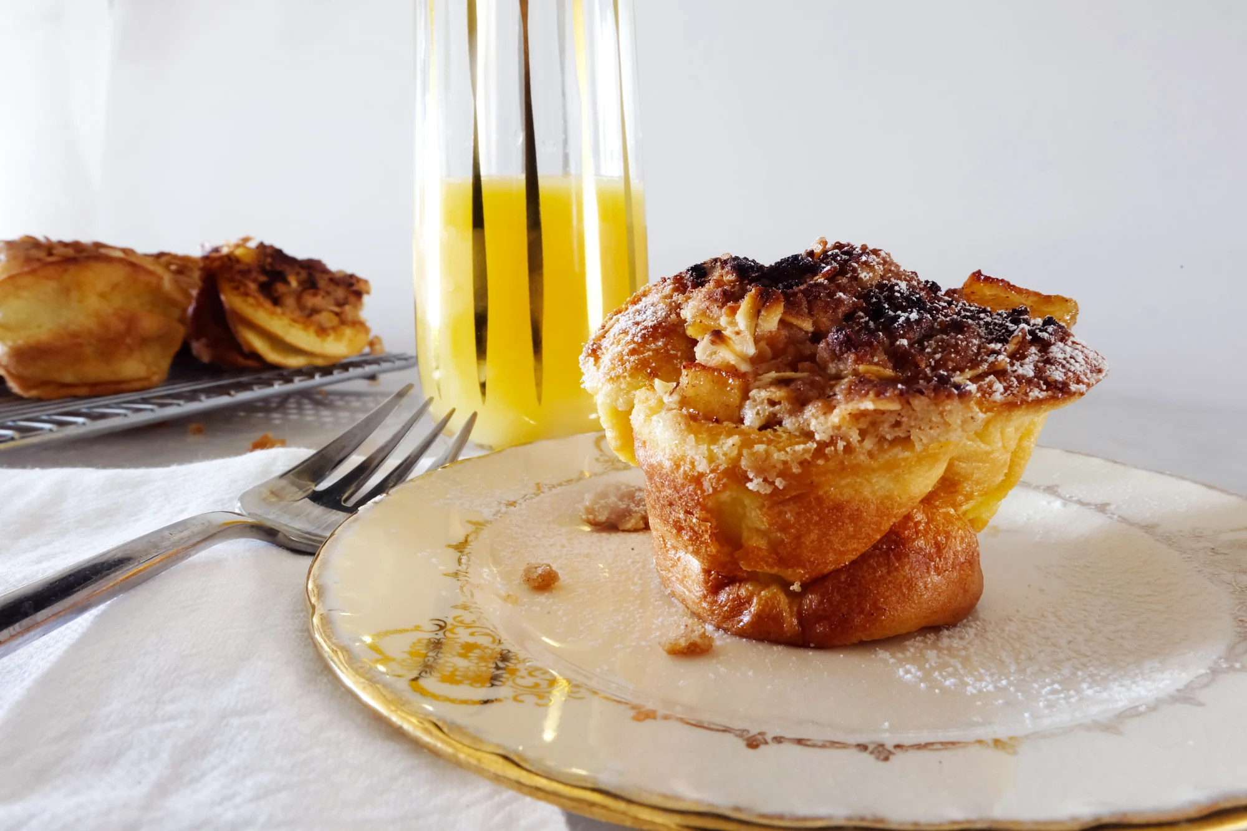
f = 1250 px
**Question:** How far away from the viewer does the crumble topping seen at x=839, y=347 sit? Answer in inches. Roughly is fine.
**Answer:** Around 8 inches

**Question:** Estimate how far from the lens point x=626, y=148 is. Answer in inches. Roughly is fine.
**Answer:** Around 12 inches

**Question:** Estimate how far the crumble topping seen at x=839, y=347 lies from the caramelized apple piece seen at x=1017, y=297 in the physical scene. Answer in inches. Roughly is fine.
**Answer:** Around 2 inches

